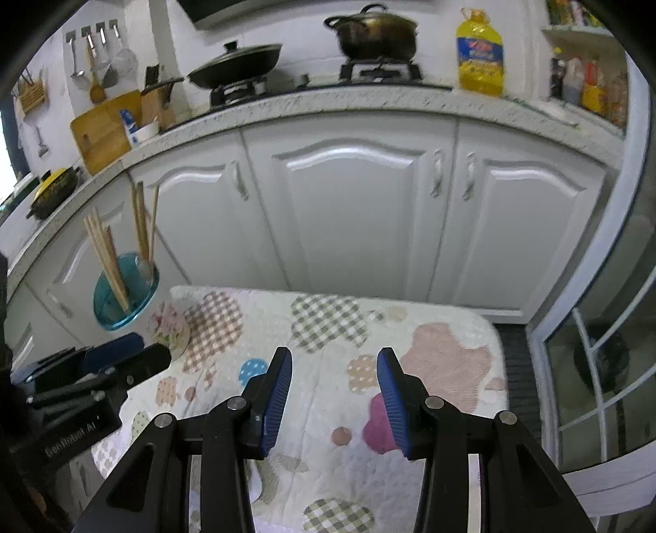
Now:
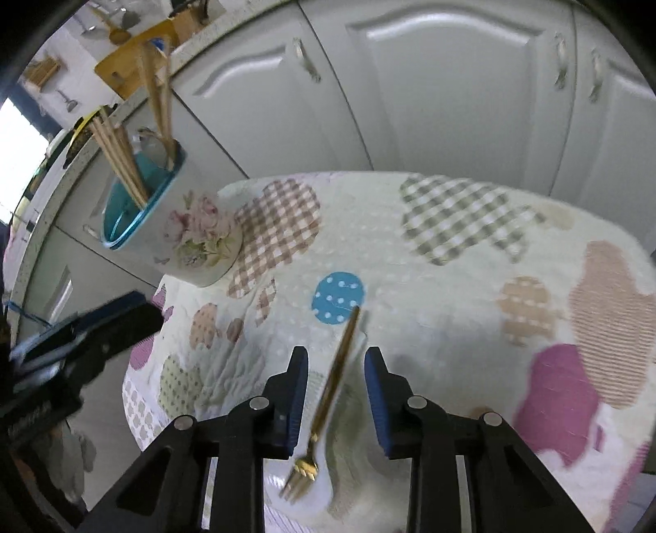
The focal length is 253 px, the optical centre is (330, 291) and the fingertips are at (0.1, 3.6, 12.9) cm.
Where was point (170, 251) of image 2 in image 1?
[149, 339]
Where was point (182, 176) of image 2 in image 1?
[158, 290]
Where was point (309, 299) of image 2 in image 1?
[237, 374]
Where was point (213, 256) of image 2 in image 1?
[173, 344]
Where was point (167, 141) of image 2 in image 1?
[150, 263]
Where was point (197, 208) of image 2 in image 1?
[166, 313]
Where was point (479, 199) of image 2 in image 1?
[340, 309]
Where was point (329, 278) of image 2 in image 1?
[248, 362]
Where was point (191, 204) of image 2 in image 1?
[163, 310]
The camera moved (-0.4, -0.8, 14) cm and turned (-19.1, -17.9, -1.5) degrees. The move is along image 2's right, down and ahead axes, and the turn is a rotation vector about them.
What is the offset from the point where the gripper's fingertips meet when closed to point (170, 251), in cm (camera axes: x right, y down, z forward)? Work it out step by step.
In image 1: (149, 339)
Lens distortion: too large to triangulate
Estimated depth: about 18.9 cm
Right of the camera: about -14.1 cm
Down from the camera: about -3.5 cm
Offset = (right, down, depth) - fingertips = (-14.1, -3.5, 18.9) - (0.1, 3.6, 12.9) = (-14.2, -7.1, 6.0) cm
Between the fingers? no
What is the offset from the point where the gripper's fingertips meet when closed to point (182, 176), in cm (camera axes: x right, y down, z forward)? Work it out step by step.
In image 1: (158, 290)
Lens distortion: too large to triangulate
Estimated depth: about 16.7 cm
Right of the camera: about -12.2 cm
Down from the camera: about -9.5 cm
Offset = (right, down, depth) - fingertips = (-12.2, -9.5, 16.7) - (0.1, 3.6, 12.9) = (-12.3, -13.1, 3.8) cm
Between the fingers? no
